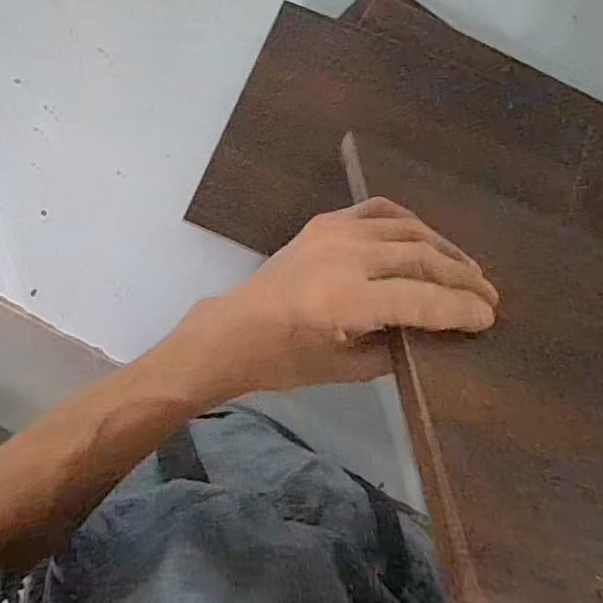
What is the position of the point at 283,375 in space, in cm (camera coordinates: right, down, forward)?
(-1.2, 3.2, 27.7)

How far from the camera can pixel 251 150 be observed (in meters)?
0.588

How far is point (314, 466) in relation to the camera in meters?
0.488

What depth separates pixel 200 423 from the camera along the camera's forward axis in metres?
0.538

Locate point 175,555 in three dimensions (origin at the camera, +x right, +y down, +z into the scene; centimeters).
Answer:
(-6.9, 12.5, 30.1)

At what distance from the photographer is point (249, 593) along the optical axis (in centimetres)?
30.9

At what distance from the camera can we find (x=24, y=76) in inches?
22.50

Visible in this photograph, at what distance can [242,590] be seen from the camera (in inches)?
12.10

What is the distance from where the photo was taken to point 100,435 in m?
0.300

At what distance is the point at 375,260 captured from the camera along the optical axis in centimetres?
25.7

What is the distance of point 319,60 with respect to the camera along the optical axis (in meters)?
0.618

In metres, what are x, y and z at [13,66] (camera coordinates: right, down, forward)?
(-0.356, -0.290, 0.570)
